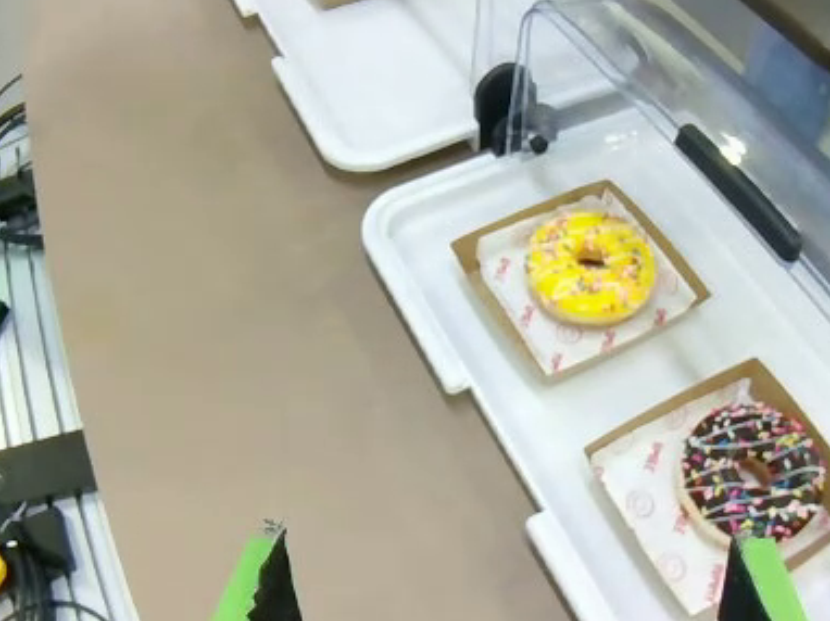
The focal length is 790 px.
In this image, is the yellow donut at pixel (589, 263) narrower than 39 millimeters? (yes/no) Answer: no
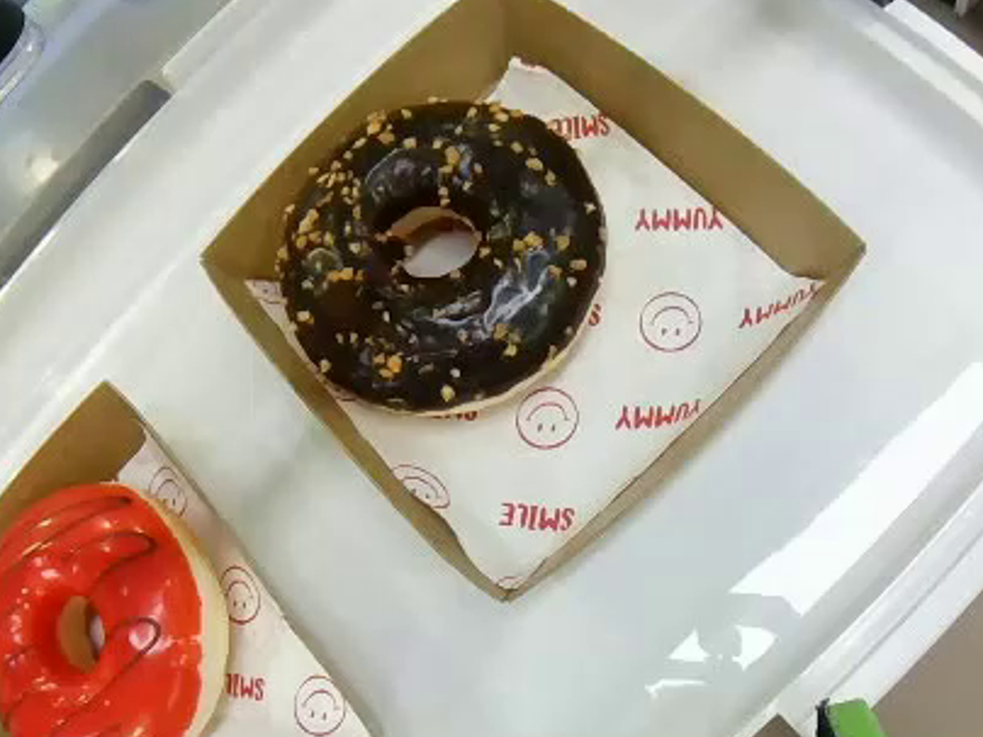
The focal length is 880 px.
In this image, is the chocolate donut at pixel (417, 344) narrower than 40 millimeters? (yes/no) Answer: no
